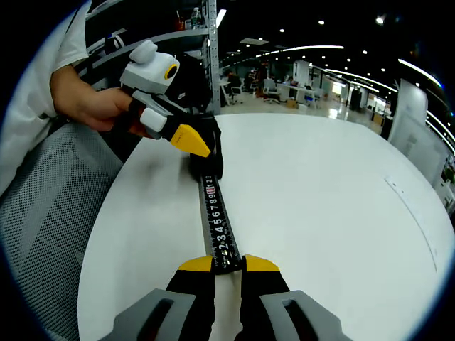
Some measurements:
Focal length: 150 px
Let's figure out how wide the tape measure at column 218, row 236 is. 2.4 cm.
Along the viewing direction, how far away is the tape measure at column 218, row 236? 12.4 cm.
